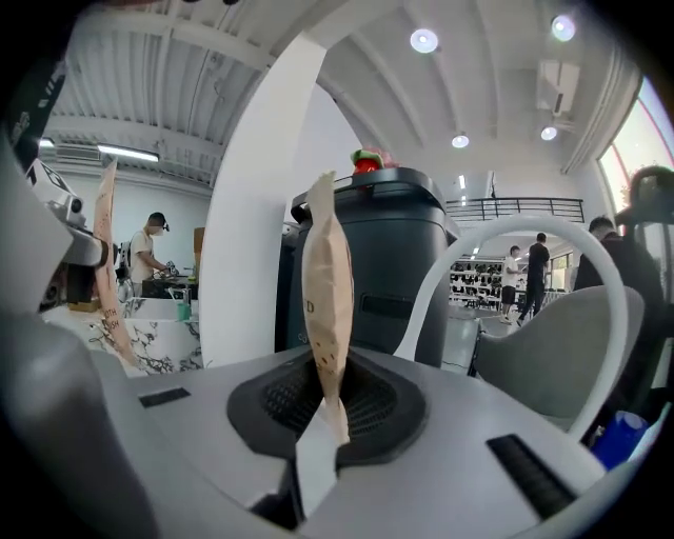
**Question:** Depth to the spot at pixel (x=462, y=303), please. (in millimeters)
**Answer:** 4381 mm

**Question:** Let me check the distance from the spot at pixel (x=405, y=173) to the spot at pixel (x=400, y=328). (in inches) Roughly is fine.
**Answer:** 14 in

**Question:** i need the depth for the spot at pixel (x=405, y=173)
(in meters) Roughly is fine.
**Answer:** 0.31 m

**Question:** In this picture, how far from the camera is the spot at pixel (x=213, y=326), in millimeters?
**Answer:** 379 mm

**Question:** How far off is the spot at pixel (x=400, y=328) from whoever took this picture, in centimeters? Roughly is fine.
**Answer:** 34 cm

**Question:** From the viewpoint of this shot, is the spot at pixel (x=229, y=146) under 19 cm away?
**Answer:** No

